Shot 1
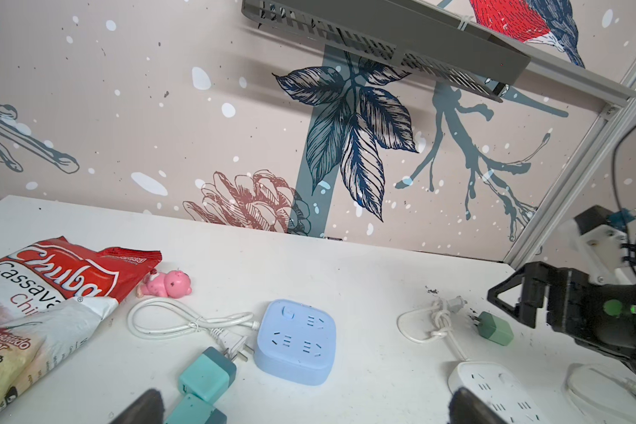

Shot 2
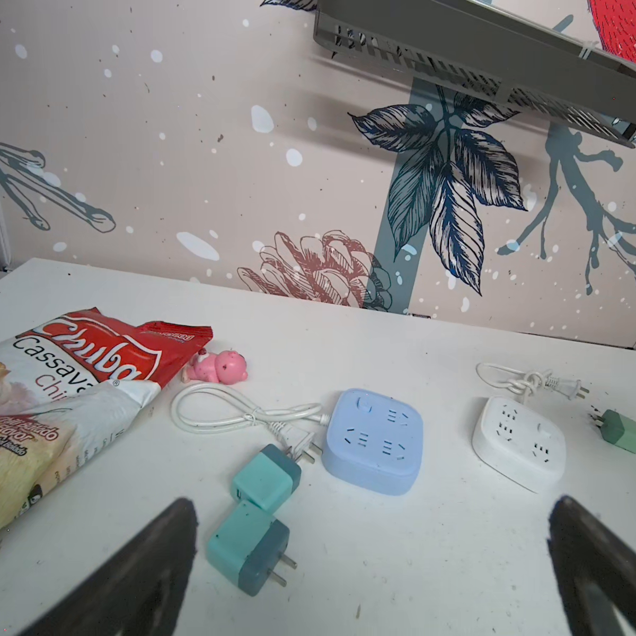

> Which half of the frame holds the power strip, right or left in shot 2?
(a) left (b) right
(b)
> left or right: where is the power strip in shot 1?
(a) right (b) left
(a)
